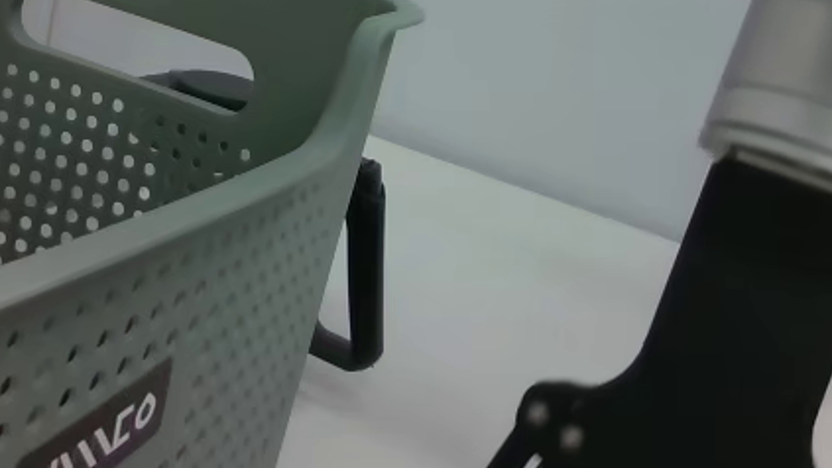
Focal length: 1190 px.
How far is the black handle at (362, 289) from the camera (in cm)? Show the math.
Real span ≈ 7.5 cm
Opposite edges: (341, 368), (385, 206)
Span in pixels = √((385 - 341)² + (368 - 206)²) = 168 px
Depth = focal length · real span / span in pixels = 1190 · 7.5 / 168 = 53.1 cm
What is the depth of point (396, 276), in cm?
66.9
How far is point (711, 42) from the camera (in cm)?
84.3
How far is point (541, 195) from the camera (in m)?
0.89
